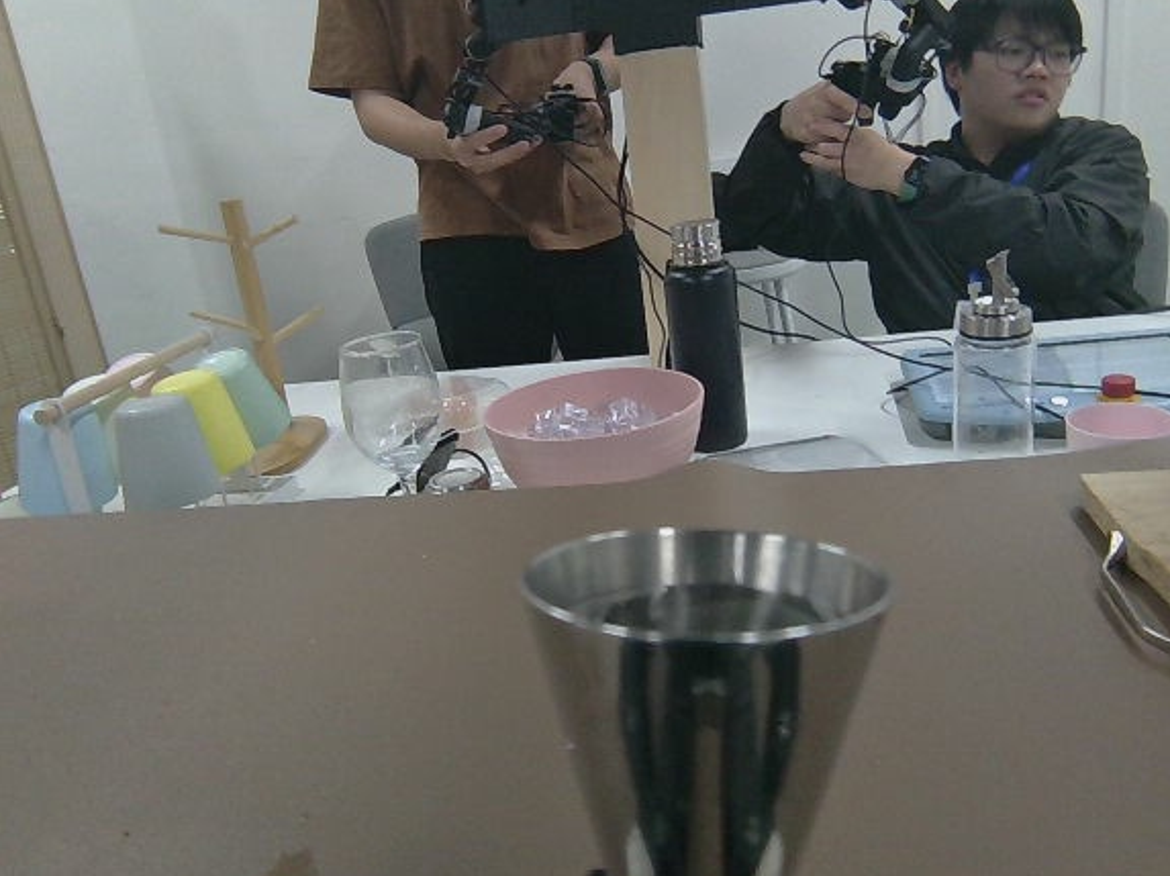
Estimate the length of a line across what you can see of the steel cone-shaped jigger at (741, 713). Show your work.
True size ≈ 5.4 cm
Opposite edges: (560, 713), (848, 713)
Size in pixels = 848 − 560 = 288 px
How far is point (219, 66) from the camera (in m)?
2.496
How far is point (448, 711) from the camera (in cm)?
42.0
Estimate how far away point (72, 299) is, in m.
2.023
